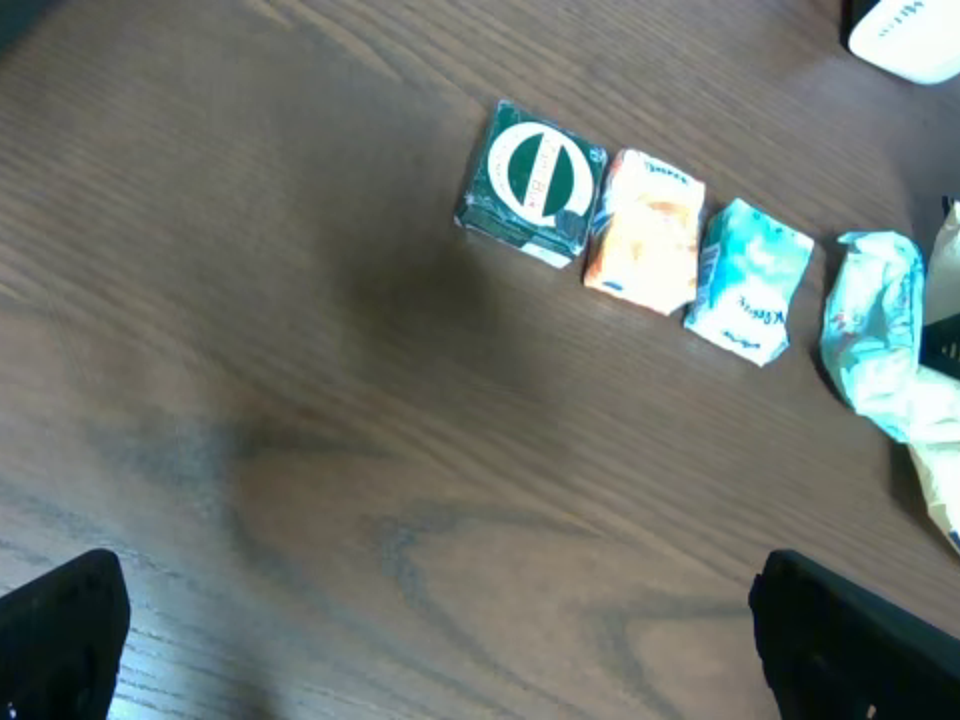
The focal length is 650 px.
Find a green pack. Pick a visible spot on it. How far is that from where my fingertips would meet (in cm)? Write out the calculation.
Where the fingertips would meet: pixel (428, 590), depth ≈ 9.5 cm
Green pack: pixel (531, 197), depth ≈ 30.8 cm
Ahead = object depth − fingertip depth = 30.8 − 9.5 = 21.3 cm
Right of the fingertips ≈ 4.7 cm
Down from the fingertips ≈ -11.2 cm
Distance = √(ahead² + right² + down²) = √(21.3² + 4.7² + (-11.2)²) = 24.5 cm
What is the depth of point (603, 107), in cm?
36.8
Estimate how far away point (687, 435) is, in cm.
32.9
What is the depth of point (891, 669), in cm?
6.6
